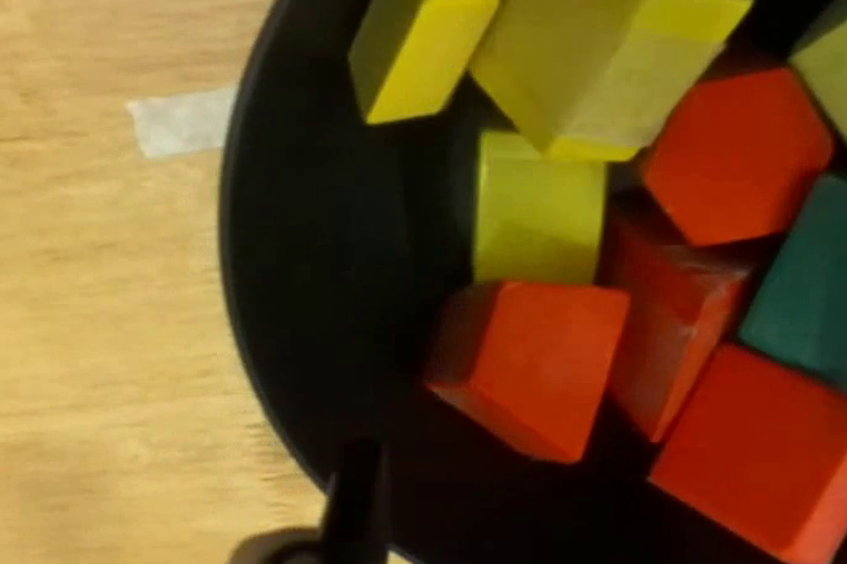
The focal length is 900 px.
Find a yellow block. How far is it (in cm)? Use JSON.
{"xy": [539, 213], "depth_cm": 19.9}
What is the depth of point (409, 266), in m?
0.217
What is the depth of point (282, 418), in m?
0.179
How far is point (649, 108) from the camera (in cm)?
17.3
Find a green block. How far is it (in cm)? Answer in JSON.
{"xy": [843, 275], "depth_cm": 18.8}
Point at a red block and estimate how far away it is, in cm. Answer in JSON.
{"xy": [758, 456], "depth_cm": 19.8}
